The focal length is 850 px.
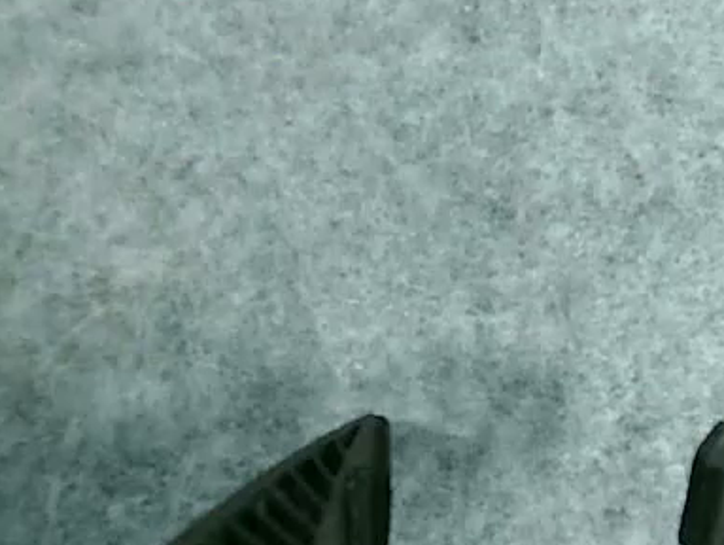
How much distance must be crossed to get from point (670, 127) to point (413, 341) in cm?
6.5

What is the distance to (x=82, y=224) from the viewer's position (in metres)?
0.142

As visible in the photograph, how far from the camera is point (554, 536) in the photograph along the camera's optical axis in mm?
137

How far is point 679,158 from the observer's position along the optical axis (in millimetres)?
156

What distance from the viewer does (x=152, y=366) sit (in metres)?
0.137

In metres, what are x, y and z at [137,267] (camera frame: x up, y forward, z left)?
(0.001, 0.141, 0.036)

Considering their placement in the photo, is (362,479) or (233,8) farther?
(233,8)

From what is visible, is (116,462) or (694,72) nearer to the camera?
(116,462)

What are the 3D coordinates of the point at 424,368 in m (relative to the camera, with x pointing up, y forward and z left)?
(-0.016, 0.142, -0.010)

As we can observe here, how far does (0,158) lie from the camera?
14.3 cm

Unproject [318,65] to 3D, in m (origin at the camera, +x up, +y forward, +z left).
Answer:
(0.037, 0.153, 0.008)

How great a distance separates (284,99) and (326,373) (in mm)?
49

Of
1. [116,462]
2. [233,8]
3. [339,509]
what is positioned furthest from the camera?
[233,8]

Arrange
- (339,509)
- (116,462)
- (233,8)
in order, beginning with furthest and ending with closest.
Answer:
(233,8) > (116,462) > (339,509)

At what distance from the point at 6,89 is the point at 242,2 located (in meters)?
0.042

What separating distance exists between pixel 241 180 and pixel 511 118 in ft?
0.164

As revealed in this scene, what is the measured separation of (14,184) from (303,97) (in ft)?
0.160

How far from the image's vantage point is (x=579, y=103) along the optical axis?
157 millimetres

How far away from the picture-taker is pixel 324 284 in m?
0.143

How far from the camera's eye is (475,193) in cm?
15.0

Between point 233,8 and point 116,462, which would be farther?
point 233,8

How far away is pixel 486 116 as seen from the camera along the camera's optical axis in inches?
6.06

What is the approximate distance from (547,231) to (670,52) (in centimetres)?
4.7
